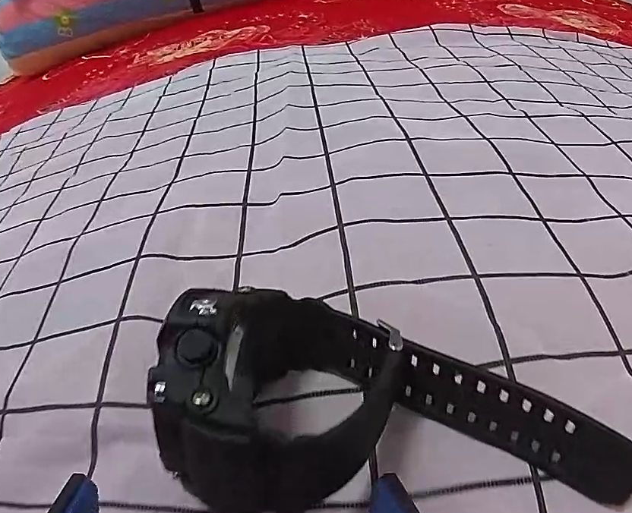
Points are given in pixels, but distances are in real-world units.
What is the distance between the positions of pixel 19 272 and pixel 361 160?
20.1 centimetres

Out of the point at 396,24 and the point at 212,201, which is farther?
the point at 396,24

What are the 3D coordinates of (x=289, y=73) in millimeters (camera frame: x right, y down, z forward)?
(-17, -167, 402)

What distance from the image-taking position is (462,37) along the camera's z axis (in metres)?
0.458

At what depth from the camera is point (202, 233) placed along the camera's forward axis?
0.221 metres

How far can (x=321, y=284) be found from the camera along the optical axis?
178 mm

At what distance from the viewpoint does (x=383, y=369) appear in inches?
4.64

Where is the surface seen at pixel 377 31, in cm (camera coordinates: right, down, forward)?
(8.4, -27.8, 52.1)

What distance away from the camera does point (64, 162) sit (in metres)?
0.346

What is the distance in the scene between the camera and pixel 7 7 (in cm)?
74.8

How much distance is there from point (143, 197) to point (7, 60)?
91.8 centimetres

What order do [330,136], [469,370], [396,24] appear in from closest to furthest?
[469,370] < [330,136] < [396,24]

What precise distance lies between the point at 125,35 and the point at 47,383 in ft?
3.024

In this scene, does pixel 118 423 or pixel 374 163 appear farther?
pixel 374 163

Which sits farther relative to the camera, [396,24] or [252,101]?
[396,24]

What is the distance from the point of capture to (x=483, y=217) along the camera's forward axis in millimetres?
201

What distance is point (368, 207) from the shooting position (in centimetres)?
21.5

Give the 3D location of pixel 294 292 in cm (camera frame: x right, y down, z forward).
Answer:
(-0.8, 1.4, 17.9)

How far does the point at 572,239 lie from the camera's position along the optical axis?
186 millimetres

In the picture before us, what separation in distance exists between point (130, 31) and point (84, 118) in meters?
0.543

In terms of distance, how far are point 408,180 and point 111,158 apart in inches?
8.72

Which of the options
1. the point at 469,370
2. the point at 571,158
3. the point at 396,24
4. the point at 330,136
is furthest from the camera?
the point at 396,24

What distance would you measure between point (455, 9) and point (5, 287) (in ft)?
2.308
